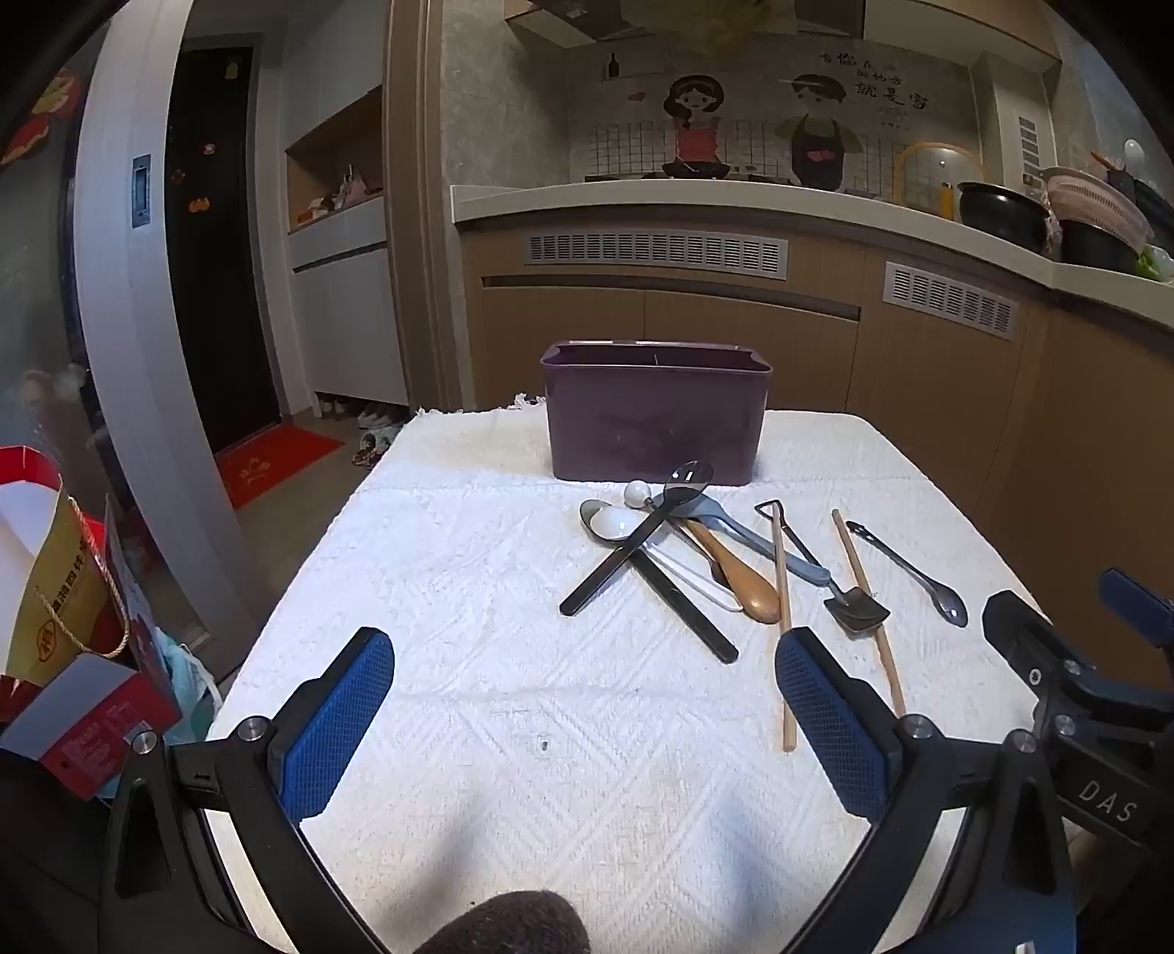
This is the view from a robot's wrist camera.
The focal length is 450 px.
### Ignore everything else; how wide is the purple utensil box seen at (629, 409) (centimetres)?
About 18.0 cm across.

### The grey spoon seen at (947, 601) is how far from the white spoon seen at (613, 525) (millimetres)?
~261 mm

